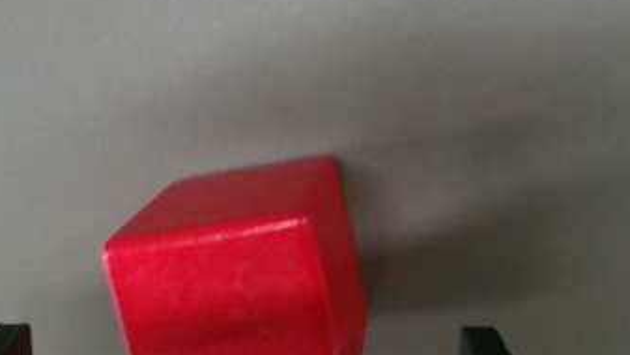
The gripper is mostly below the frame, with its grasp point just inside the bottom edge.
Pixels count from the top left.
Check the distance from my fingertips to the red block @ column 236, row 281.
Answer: Around 0.021 metres, I'd say.
